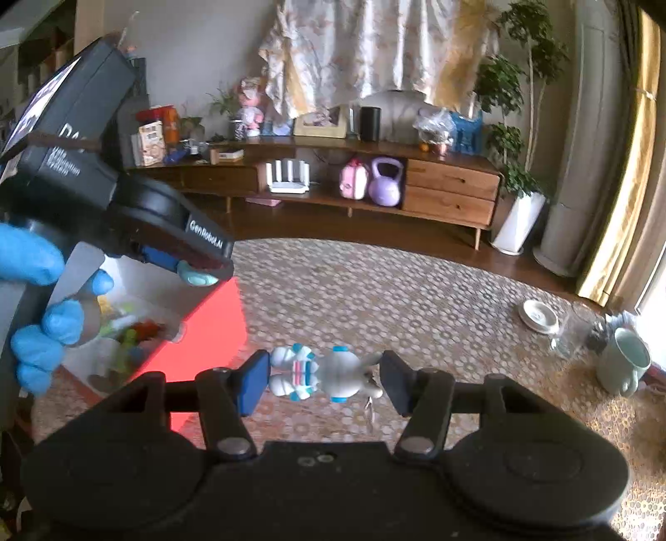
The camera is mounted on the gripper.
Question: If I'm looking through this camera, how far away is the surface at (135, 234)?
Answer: 0.4 feet.

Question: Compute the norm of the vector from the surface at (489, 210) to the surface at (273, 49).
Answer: 5.0 feet.

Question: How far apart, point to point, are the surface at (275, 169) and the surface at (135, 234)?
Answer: 6.0 feet.

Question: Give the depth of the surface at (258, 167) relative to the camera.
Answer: 5.6 feet.

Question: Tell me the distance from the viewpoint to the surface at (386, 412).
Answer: 1.1 feet.

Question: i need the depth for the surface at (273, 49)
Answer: 4.6 feet.

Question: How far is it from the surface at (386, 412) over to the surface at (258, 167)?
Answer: 5.5 feet.

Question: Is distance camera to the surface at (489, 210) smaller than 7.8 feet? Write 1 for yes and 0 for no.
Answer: 1

